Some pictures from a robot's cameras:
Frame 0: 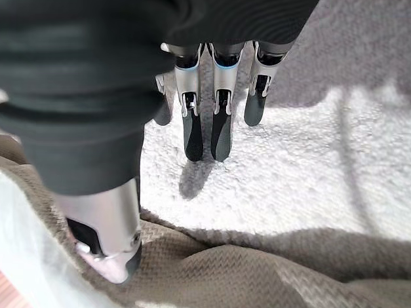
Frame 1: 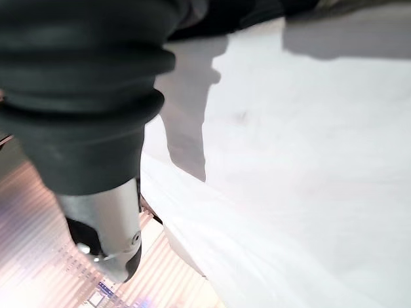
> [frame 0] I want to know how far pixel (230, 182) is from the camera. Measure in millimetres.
around 161 mm
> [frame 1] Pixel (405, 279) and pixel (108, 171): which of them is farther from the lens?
pixel (405, 279)
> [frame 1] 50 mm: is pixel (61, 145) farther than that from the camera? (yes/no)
yes
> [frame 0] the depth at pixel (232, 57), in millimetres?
around 121 mm
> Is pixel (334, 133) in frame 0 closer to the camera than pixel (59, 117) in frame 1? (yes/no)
no
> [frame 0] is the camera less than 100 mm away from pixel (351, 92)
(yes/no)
no
